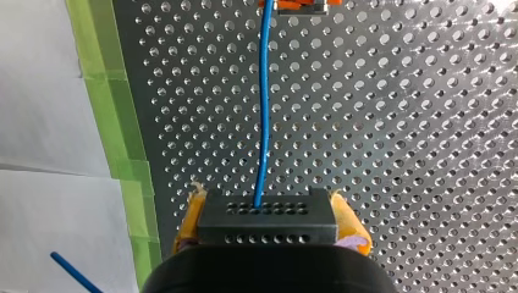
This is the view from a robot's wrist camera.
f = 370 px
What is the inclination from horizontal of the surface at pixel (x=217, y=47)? 0 deg.
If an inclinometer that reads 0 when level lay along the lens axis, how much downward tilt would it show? 65 deg.
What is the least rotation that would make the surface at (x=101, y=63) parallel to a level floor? 0 deg.
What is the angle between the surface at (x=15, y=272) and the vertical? 83 deg.
